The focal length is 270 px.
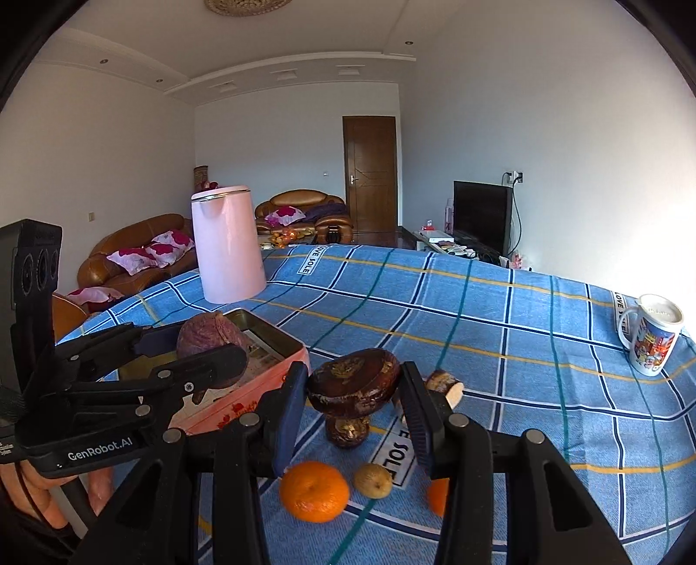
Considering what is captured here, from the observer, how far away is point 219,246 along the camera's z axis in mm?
433

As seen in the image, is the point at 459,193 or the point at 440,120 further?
the point at 440,120

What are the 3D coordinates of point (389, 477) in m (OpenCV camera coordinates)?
(0.027, 0.126, 0.157)

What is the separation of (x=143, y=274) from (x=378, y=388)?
7.458ft

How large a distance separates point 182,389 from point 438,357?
276mm

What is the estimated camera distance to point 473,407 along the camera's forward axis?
0.755 feet

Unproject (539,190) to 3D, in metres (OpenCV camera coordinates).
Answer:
(1.087, -0.632, 1.164)

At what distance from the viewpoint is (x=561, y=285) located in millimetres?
351

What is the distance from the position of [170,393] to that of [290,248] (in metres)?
0.546

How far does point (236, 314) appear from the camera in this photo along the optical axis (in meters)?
0.347

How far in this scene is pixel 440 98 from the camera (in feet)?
7.039

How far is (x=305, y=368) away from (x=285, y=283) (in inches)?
17.39

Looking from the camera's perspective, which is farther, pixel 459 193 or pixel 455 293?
pixel 459 193

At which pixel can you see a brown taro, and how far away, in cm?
(355,385), 10.2 cm

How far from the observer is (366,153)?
3.948m

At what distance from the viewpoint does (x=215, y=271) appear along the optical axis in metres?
0.452

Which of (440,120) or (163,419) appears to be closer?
(163,419)

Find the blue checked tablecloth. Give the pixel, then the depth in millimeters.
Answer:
(500, 348), 308 millimeters

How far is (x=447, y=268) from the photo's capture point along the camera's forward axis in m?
0.443
